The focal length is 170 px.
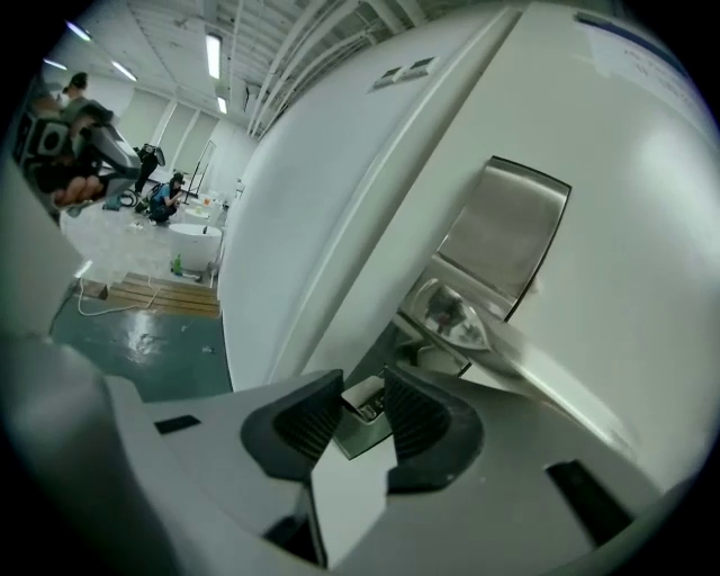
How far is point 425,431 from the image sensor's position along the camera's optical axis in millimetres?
63

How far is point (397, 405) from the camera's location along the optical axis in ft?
0.291

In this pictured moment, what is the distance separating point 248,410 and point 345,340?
0.142m

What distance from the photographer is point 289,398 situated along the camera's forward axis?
6.2 centimetres

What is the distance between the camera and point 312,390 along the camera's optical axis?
0.245 feet

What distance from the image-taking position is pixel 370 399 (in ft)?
0.336

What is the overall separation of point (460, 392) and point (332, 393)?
7.0 centimetres

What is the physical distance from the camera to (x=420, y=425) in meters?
0.067

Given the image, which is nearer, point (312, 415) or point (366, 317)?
point (312, 415)

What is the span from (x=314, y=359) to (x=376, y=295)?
130 millimetres

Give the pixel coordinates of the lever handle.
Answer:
(529, 354)

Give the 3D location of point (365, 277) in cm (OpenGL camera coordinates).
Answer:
(0.4, 0.7, -18.3)

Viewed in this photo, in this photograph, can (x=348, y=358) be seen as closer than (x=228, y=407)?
No

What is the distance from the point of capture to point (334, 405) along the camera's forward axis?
0.094 meters

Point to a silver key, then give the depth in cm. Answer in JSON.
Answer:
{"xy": [362, 398], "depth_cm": 10.1}

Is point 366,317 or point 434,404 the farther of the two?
point 366,317

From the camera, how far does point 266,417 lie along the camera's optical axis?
0.047m

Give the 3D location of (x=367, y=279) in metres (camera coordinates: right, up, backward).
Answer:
(0.007, 0.005, -0.181)

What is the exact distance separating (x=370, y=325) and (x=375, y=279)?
0.048 meters
